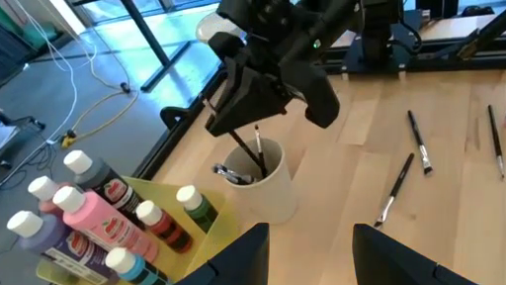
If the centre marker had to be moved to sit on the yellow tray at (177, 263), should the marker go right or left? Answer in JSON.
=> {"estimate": "left"}
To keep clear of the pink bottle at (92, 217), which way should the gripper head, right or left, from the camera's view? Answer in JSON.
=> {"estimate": "right"}
